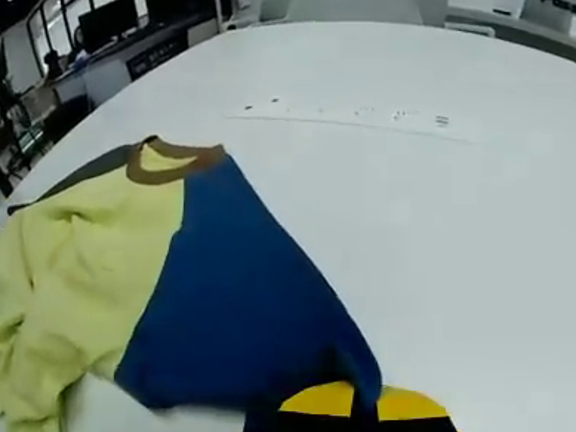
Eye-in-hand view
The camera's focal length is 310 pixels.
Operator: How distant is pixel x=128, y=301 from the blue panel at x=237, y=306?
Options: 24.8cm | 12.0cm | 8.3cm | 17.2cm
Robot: 8.3cm
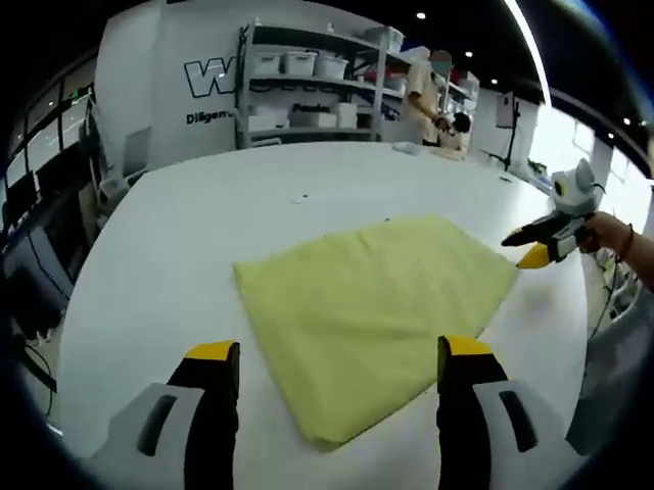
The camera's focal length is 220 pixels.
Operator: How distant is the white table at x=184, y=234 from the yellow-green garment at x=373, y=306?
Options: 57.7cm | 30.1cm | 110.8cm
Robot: 30.1cm
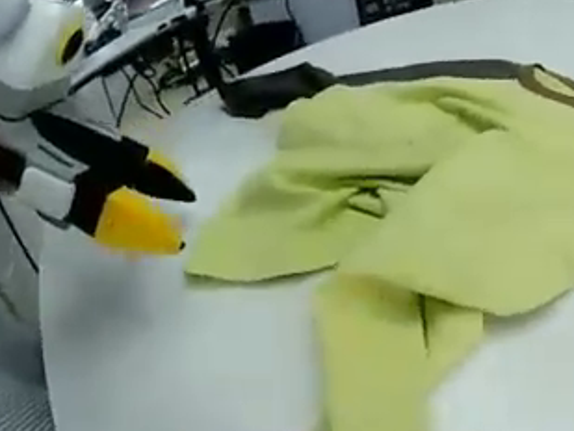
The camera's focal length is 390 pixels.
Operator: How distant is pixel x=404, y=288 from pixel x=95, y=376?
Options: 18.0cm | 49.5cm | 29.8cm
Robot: 18.0cm
